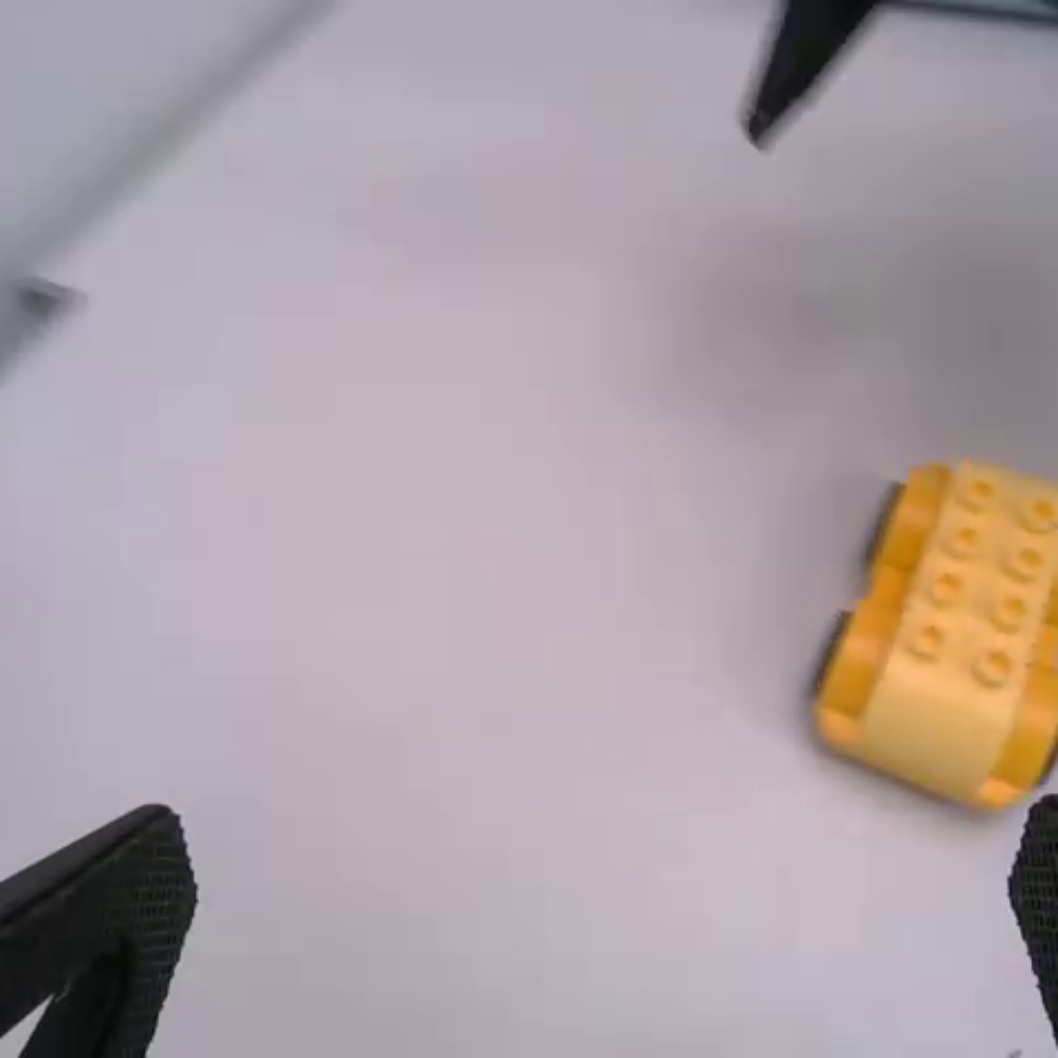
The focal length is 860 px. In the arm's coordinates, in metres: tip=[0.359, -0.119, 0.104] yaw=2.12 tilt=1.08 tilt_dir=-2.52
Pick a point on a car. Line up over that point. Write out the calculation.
Car: pixel (957, 631)
Where the gripper would land: (685, 1007)
Error right in the picture ≈ 0.074 m
Error up in the picture ≈ 0.078 m
Picture right, in the arm's axes = (cos(yaw), sin(yaw)) = (cos(2.12), sin(2.12)) = (-0.522, 0.853)
Picture up, in the arm's axes = (-sin(yaw), cos(yaw)) = (-0.853, -0.522)
Move = error right × picture right + error up × picture up = 0.074 × (-0.522, 0.853) + 0.078 × (-0.853, -0.522) = (-0.105, 0.022) m
New position = tip + move = (0.359, -0.119) + (-0.105, 0.022) = (0.254, -0.097) m
Length of the move = √((-0.105)² + 0.022²) = 0.107 m
Lined up before the move (within 0.02 m)? 0.107 ≥ 0.02, so no
